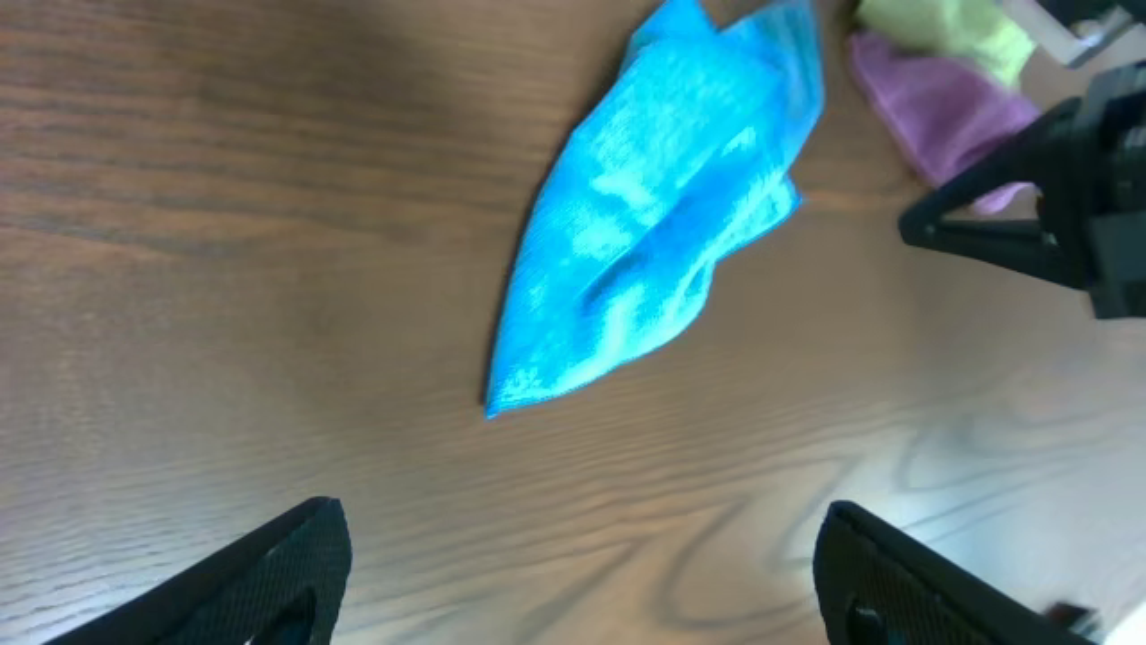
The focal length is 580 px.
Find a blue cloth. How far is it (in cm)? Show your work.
Position in the image: (670, 189)
Edge pixels: (561, 154), (723, 256)
Size in the image = sqrt((723 - 561)**2 + (256 - 154)**2) = 191 px
Physical size ~ 11.7 cm
Depth = focal length * physical size / size in the image = 580 * 11.7 / 191 = 35.5 cm
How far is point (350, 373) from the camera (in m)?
0.268
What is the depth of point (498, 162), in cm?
31.4
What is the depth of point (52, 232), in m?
0.222
